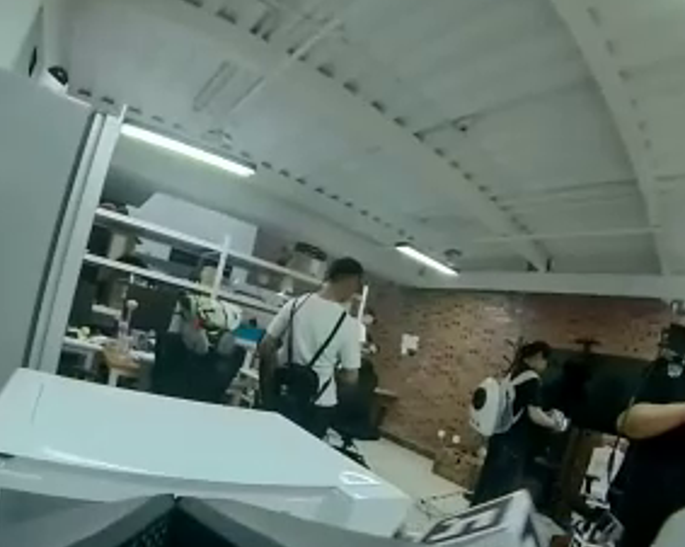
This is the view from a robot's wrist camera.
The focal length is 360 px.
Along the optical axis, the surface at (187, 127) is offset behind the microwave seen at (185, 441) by two hundred ninety-four centimetres.
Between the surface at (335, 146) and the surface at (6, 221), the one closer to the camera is the surface at (6, 221).
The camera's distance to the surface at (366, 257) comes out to five hundred forty-eight centimetres.
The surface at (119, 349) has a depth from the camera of two hundred twenty-one centimetres.
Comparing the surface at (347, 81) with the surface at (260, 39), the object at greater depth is the surface at (347, 81).
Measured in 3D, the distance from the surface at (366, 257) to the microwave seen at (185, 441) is five hundred seventeen centimetres.
